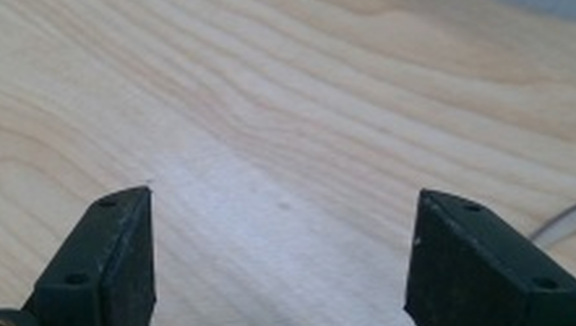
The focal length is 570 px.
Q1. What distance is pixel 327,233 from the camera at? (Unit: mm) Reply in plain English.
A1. Depth: 144 mm.

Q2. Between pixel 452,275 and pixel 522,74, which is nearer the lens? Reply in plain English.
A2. That's pixel 452,275.

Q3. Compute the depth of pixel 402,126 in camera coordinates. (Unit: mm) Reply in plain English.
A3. It's roughly 167 mm from the lens.

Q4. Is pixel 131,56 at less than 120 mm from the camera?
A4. Nope

